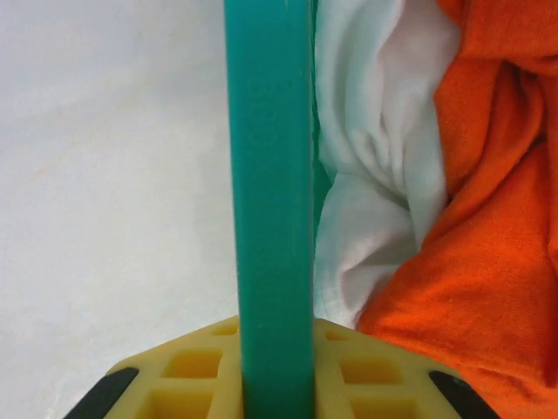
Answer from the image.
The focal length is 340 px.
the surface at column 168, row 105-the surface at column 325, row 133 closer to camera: the surface at column 325, row 133
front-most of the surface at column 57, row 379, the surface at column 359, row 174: the surface at column 359, row 174
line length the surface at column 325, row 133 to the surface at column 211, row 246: 3.0 inches
